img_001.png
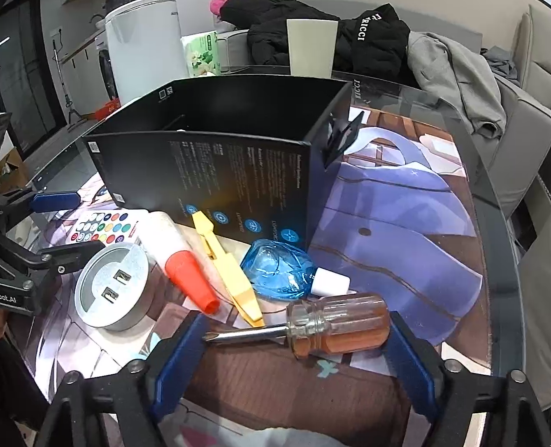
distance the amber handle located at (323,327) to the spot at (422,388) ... 4.6 cm
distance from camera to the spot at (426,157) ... 22.3 cm
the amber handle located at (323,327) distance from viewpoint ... 9.3 cm
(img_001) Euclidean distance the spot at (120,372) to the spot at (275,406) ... 6.7 cm
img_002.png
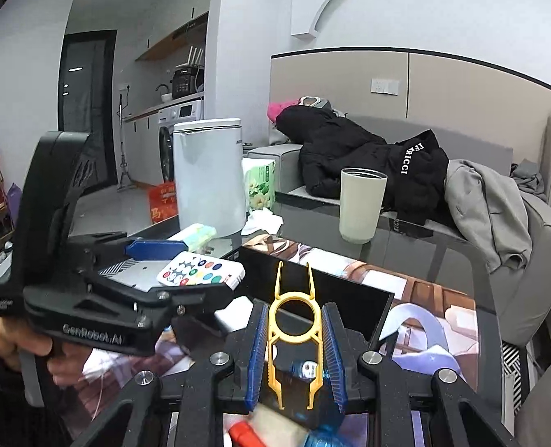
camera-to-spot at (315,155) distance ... 102.3 cm
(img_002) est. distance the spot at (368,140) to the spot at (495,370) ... 118.5 cm
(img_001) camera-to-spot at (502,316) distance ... 10.4 cm
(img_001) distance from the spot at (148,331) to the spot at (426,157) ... 28.1 cm
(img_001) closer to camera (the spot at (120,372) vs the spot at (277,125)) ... the spot at (120,372)
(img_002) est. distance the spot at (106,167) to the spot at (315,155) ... 277.4 cm
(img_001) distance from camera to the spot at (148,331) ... 11.8 cm
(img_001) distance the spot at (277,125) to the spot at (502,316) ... 23.3 cm
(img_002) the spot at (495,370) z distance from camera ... 16.3 cm
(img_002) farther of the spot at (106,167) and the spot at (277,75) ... the spot at (106,167)
